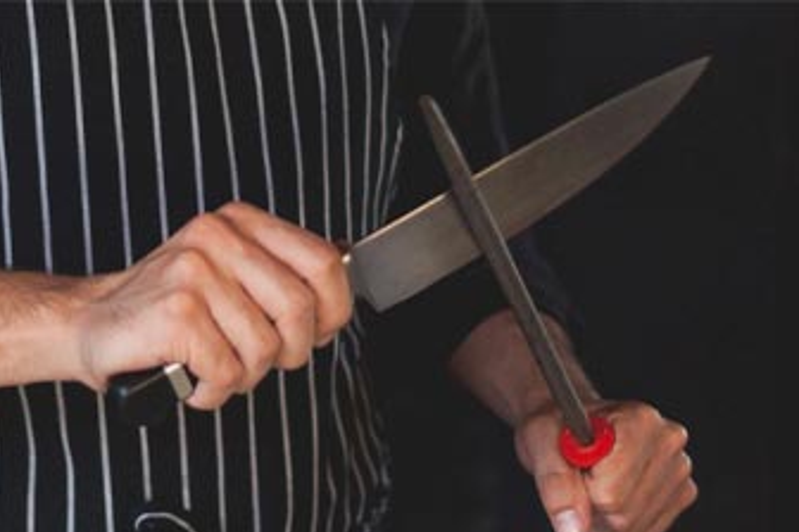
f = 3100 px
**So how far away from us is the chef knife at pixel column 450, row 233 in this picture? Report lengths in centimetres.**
145.7 cm.

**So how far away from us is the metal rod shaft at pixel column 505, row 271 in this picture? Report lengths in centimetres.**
144.2 cm.

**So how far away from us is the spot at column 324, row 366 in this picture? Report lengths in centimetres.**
169.2 cm.

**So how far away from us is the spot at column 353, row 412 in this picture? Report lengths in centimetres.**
171.5 cm.

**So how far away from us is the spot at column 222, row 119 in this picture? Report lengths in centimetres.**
164.5 cm.

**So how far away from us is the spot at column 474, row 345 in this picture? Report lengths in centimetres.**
180.1 cm.

